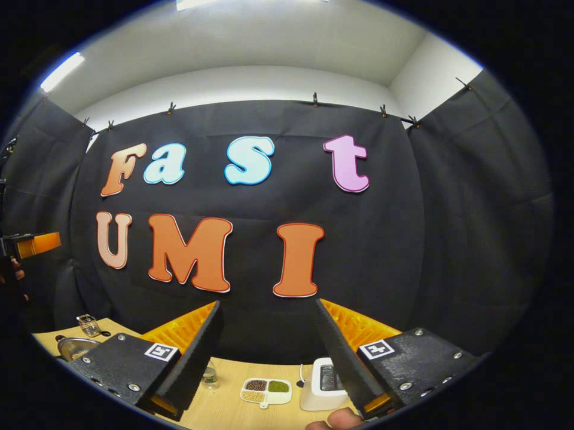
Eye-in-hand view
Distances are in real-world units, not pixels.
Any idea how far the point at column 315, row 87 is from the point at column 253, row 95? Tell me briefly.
About 0.481 m.
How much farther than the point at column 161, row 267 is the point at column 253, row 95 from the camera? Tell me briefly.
Around 0.478 m, I think.
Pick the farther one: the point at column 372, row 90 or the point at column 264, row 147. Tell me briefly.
The point at column 372, row 90, I'd say.
